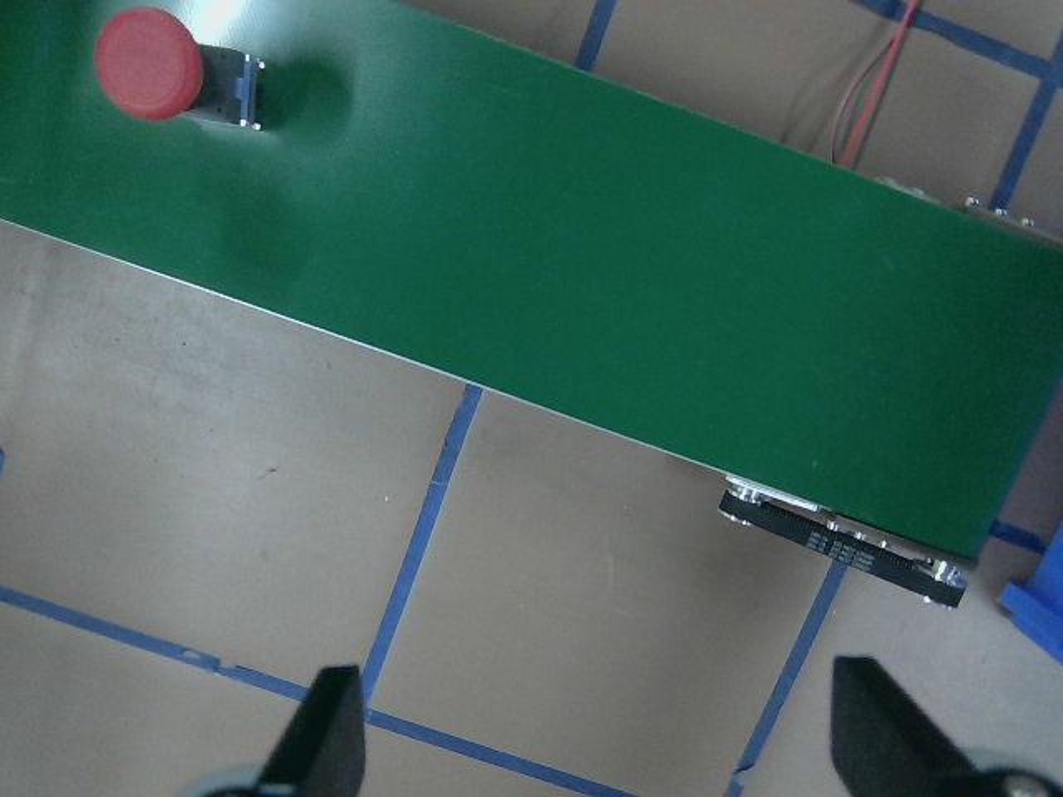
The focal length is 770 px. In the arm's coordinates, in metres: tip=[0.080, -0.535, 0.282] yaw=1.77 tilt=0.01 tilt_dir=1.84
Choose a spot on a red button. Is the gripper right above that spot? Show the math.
Red button: pixel (150, 65)
Where the gripper would land: (554, 445)
Gap right in the picture ≈ -0.152 m
Gap up in the picture ≈ 0.171 m
Picture right, in the arm's axes = (cos(yaw), sin(yaw)) = (cos(1.77), sin(1.77)) = (-0.198, 0.980)
Picture up, in the arm's axes = (-sin(yaw), cos(yaw)) = (-0.980, -0.198)
Move = gap right · picture right + gap up · picture up = -0.152 · (-0.198, 0.980) + 0.171 · (-0.980, -0.198) = (-0.137, -0.183) m
New position = tip + move = (0.080, -0.535) + (-0.137, -0.183) = (-0.057, -0.718) m
Distance to move = √((-0.137)² + (-0.183)²) = 0.229 m
Lined up (within 0.02 m)? 0.229 ≥ 0.02, so no
